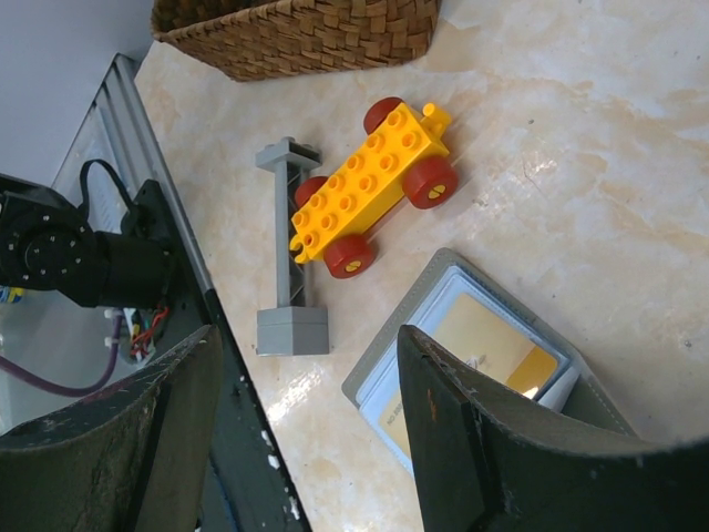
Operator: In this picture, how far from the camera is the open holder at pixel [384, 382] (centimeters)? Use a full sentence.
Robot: The open holder at pixel [384, 382] appears at a camera distance of 25.8 centimetres.
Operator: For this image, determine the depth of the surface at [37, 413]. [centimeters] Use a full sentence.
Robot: From the look of it, the surface at [37, 413] is 57.6 centimetres from the camera.
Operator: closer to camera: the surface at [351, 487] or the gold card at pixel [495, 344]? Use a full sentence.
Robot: Checking the surface at [351, 487] against the gold card at pixel [495, 344], the one with less depth is the gold card at pixel [495, 344].
